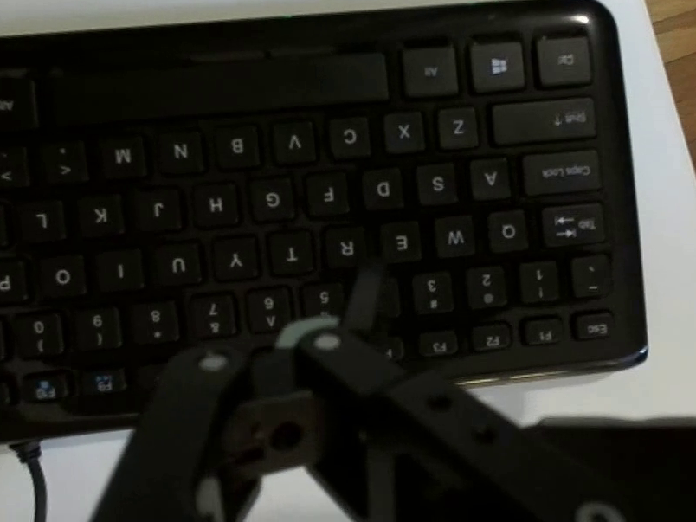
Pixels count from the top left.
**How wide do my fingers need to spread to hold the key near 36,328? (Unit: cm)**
1.5 centimeters

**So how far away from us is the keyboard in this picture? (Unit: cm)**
21.6 centimeters

